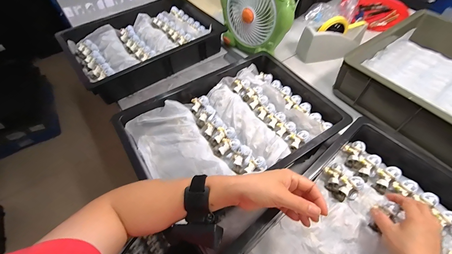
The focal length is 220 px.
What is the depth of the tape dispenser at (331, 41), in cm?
69.8
